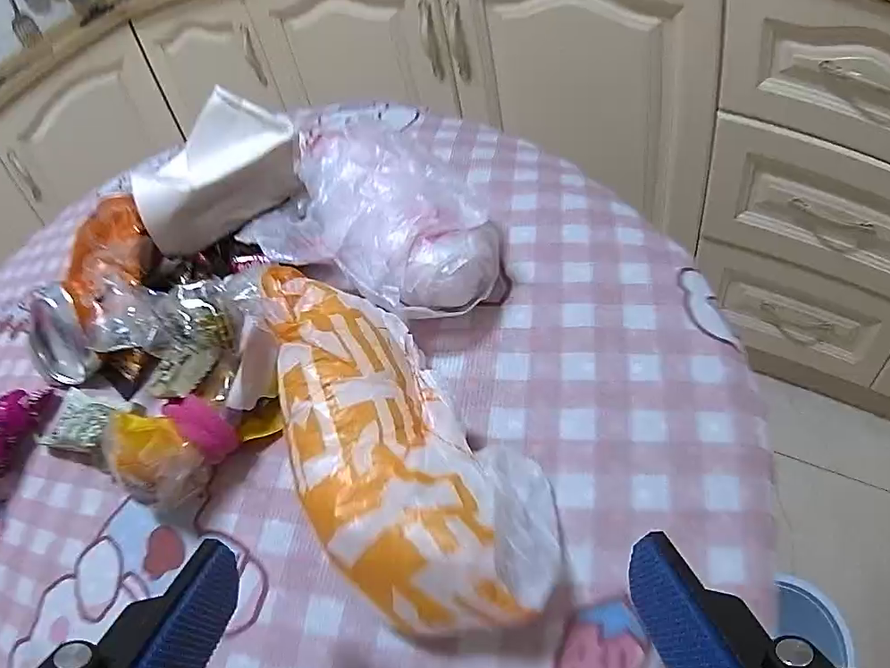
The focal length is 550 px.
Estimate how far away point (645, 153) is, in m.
0.72
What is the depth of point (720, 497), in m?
0.15
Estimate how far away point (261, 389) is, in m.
0.20
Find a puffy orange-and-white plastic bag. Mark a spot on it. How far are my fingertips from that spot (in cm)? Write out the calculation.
Where the fingertips would meet: pixel (438, 545), depth ~ 12.9 cm
Puffy orange-and-white plastic bag: pixel (448, 536), depth ~ 12.5 cm
Ahead = object depth - fingertip depth = 12.5 - 12.9 = -0.4 cm
Right of the fingertips ~ 0.2 cm
Down from the fingertips ~ -0.3 cm
Straight-line distance = sqrt(ahead**2 + right**2 + down**2) = sqrt((-0.4)**2 + 0.2**2 + (-0.3)**2) = 0.5 cm
